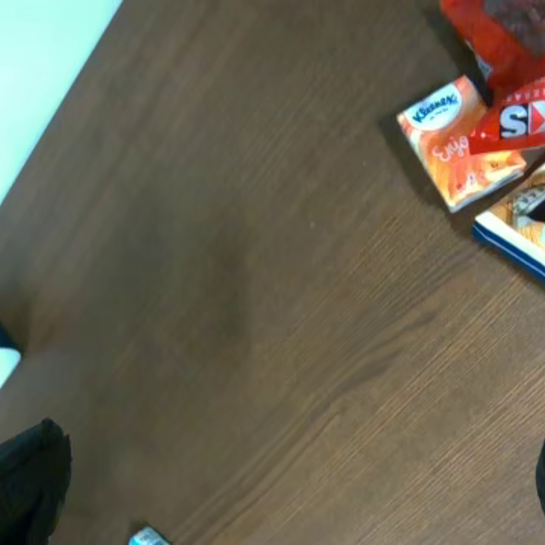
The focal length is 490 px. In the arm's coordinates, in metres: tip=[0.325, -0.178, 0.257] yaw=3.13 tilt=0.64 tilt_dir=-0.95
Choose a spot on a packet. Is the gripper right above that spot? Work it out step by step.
Packet: pixel (438, 121)
Spot straight below the gripper: (458, 348)
Gap right in the image ~ -0.007 m
Gap up in the image ~ 0.148 m
Image right, in the arm's axes = (cos(yaw), sin(yaw)) = (cos(3.13), sin(3.13)) = (-1.000, 0.012)
Image up, in the arm's axes = (-sin(yaw), cos(yaw)) = (-0.012, -1.000)
Move = gap right * image right + gap up * image up = -0.007 * (-1.000, 0.012) + 0.148 * (-0.012, -1.000) = (0.005, -0.148) m
Target = tip + move = (0.325, -0.178) + (0.005, -0.148) = (0.330, -0.326) m
Distance to move = sqrt(0.005**2 + (-0.148)**2) = 0.148 m
Lined up (within 0.02 m)? 0.148 >= 0.02, so no
